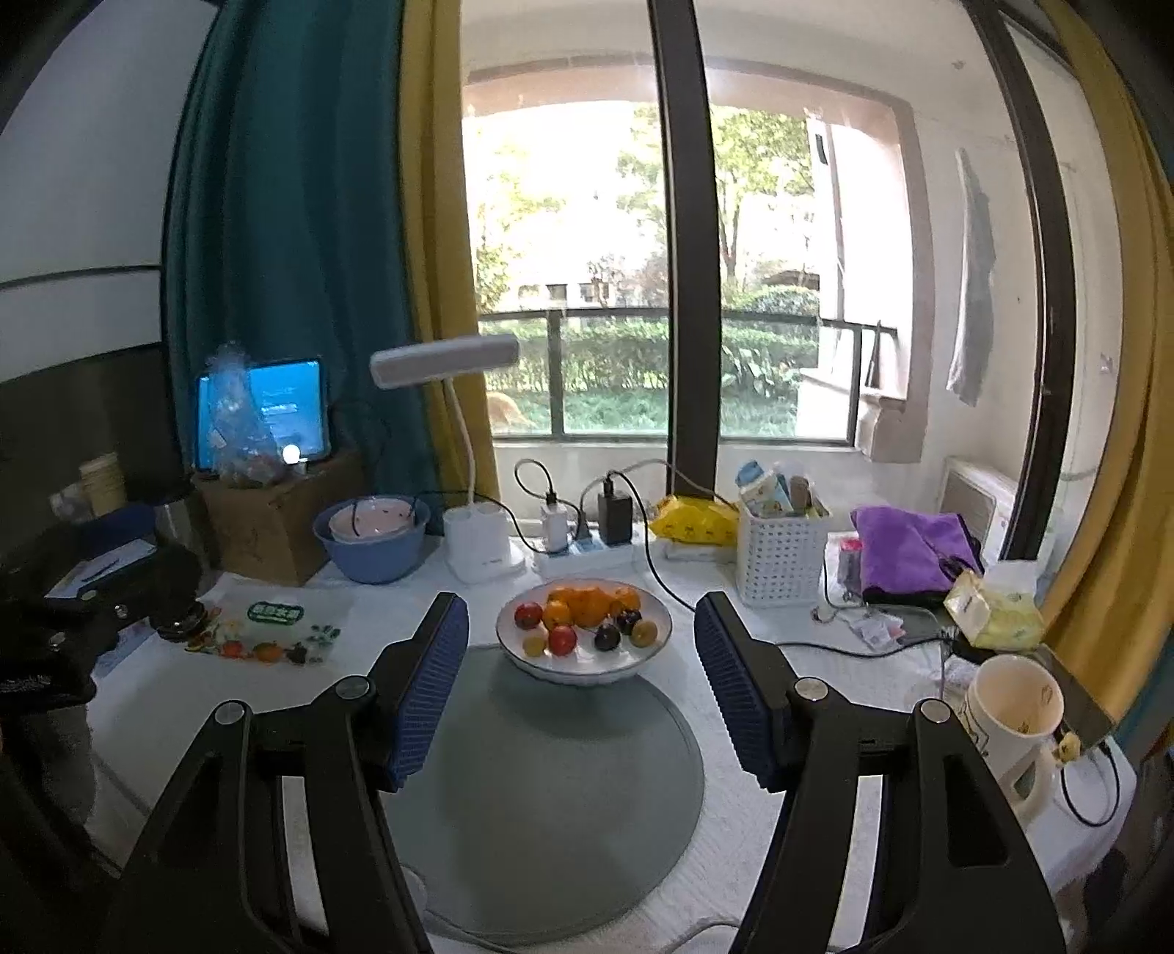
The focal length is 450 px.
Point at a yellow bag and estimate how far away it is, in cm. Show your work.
Pixel: (694, 521)
Opposite edges: (691, 545), (696, 498)
Size in the image = √((696 - 691)² + (545 - 498)²) = 47 px
Real size ≈ 6.8 cm
Depth = focal length · real size / size in the image = 450 · 6.8 / 47 = 65.1 cm
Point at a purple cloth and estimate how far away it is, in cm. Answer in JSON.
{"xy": [910, 547], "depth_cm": 47.0}
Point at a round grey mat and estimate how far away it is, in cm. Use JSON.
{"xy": [543, 792], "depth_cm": 27.6}
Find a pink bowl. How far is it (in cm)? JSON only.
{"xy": [374, 519], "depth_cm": 60.5}
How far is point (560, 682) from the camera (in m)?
0.394
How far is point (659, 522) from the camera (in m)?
0.625
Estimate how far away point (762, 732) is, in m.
0.074
